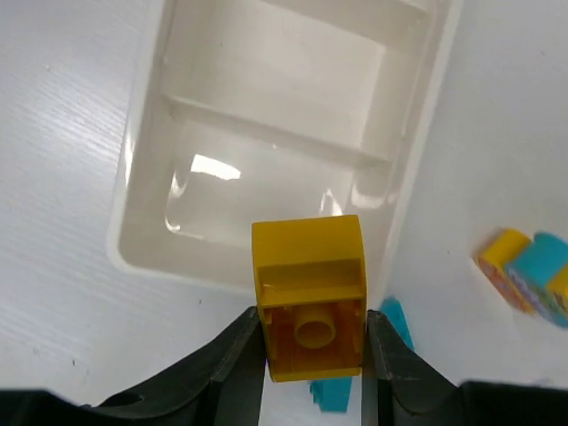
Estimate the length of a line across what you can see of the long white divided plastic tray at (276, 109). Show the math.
True size ≈ 14.3 cm
Edges: (131, 104), (419, 158)
Apparent size = sqrt((419 - 131)^2 + (158 - 104)^2) = 293 px
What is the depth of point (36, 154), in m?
0.28
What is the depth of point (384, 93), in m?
0.29
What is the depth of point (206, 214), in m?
0.30
